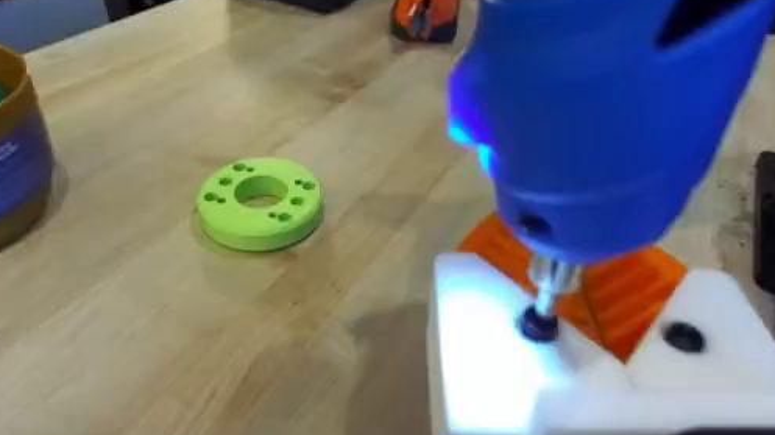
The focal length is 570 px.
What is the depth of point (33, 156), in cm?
36.4
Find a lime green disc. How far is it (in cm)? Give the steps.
Location: (259, 201)
Edges: (197, 204), (320, 204)
Apparent span = 320 − 197 = 123 px
True span ≈ 8.5 cm
Depth = focal length × true span / apparent span = 570 × 8.5 / 123 = 39.4 cm
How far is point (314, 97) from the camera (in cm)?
56.9
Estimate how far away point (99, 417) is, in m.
0.290
